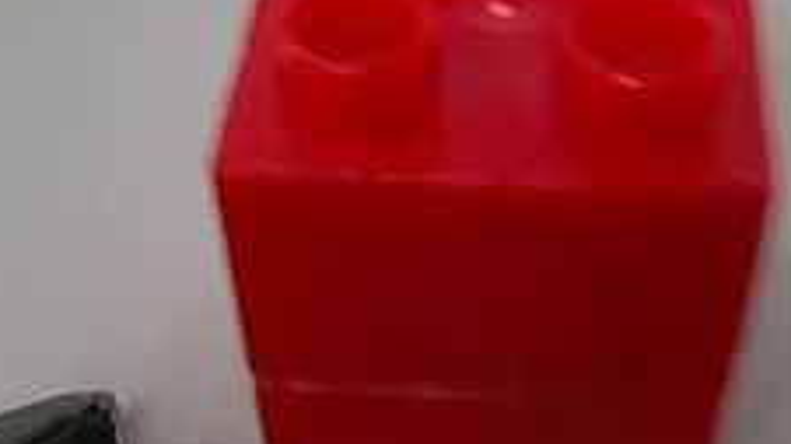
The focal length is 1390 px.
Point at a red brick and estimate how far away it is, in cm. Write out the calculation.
Position in the image: (495, 183)
Endpoints: (231, 100), (766, 123)
Size in pixels = √((766 − 231)² + (123 − 100)²) = 535 px
True size ≈ 3.1 cm
Depth = focal length × true size ÷ size in pixels = 1390 × 3.1 ÷ 535 = 8.1 cm
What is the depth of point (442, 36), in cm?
8.5
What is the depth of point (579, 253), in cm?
8.1
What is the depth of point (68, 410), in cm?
8.8
